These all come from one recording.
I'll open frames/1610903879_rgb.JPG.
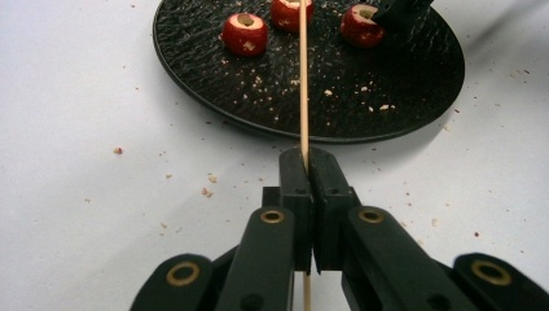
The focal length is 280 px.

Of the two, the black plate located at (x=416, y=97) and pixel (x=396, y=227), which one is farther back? the black plate located at (x=416, y=97)
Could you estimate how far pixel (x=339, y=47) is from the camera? 20.4 cm
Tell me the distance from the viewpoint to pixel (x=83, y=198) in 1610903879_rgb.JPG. 13.3 cm
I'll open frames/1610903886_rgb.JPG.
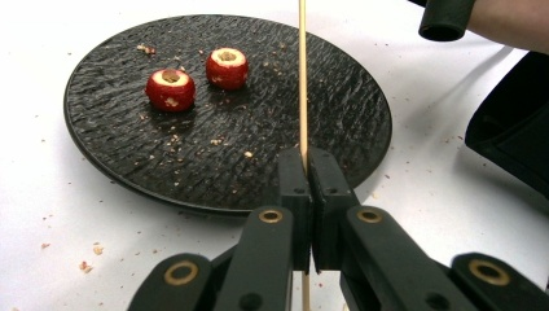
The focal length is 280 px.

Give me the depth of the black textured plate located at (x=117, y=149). 14.2 cm
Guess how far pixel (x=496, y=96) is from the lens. 18.9 cm
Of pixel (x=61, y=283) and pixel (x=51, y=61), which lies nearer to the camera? pixel (x=61, y=283)
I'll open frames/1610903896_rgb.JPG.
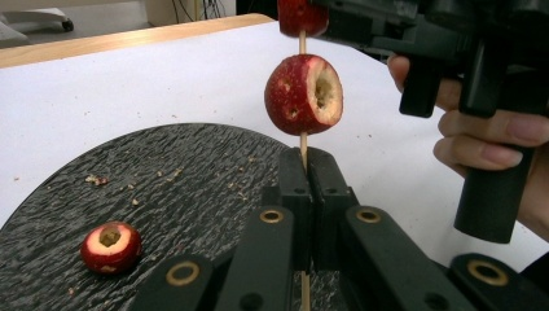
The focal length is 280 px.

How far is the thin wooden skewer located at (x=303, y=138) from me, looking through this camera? 9.6 cm
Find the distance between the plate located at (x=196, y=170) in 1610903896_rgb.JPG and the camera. 22.2 cm
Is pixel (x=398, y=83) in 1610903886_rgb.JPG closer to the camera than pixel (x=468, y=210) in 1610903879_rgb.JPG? no
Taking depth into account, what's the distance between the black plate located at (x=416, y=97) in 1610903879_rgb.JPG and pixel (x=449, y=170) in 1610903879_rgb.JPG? 4.7 cm
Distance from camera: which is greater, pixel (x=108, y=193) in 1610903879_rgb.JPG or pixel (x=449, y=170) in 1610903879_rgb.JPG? pixel (x=449, y=170) in 1610903879_rgb.JPG
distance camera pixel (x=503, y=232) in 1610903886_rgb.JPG 16.8 cm
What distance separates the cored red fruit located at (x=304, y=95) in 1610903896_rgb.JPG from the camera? 8.7 cm
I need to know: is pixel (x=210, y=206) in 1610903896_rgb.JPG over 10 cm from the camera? yes
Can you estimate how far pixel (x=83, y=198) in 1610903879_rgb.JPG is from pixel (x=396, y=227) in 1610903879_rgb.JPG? 13.8 cm
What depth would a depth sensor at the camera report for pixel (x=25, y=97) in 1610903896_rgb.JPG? 26.9 cm
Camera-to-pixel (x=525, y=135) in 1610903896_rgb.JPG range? 11.8 cm
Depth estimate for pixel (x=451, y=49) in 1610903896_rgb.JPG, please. 13.6 cm
